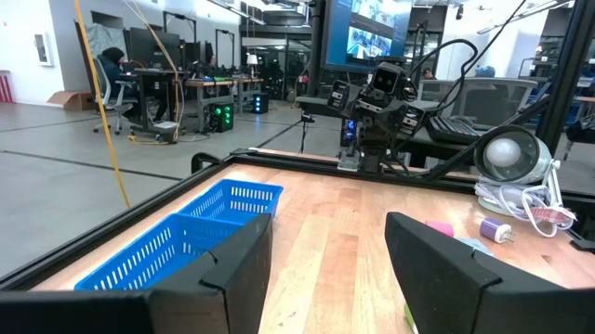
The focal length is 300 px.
From the viewpoint of this photo, point (108, 263) is 0.31m away.
Seen from the camera, point (216, 75) lies at a depth of 4.20m.
The distance from point (518, 58) to point (407, 207) is 4.30m.
The depth of point (518, 58) is 3.76m.
The actual distance between point (126, 177) and point (288, 20) is close to 3.69m.
